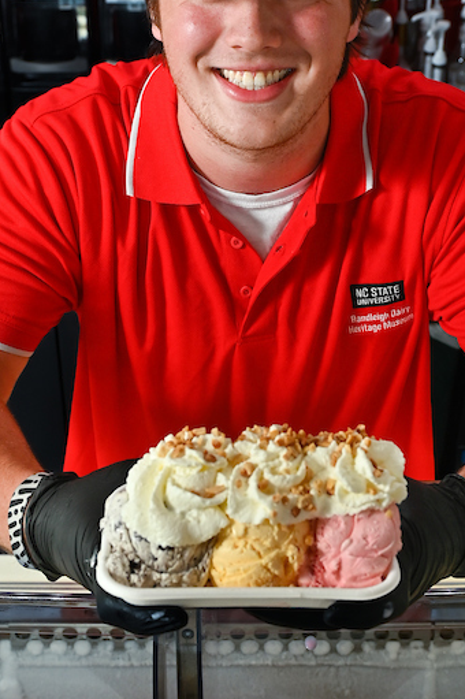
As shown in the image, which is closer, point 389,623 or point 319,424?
point 389,623

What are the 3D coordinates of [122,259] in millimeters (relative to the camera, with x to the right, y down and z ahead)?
(-195, -161, 1908)

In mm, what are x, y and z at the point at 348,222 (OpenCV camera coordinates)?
(212, -232, 1936)

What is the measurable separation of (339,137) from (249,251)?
26 cm

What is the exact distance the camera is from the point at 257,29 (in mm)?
1664

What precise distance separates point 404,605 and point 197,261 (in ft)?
3.04

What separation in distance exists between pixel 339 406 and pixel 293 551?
1011mm

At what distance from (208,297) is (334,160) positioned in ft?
1.09

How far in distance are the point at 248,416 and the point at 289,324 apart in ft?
0.65

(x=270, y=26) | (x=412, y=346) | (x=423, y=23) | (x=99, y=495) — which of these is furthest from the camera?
(x=423, y=23)

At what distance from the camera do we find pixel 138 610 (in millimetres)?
1096

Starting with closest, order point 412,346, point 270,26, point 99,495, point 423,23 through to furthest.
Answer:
point 99,495 < point 270,26 < point 412,346 < point 423,23

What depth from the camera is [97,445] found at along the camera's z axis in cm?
208

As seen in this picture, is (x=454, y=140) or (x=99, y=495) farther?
(x=454, y=140)

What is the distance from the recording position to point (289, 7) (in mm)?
1680

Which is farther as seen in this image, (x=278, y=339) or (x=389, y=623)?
(x=278, y=339)

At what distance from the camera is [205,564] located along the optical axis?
1.06 m

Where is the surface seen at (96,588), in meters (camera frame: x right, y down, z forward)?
(-0.14, 0.25, 1.13)

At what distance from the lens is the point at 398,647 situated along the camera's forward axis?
4.55ft

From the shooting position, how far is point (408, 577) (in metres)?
1.12

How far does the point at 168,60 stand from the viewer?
5.87 ft

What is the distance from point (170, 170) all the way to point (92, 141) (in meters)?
0.15

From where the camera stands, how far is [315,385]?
6.57ft
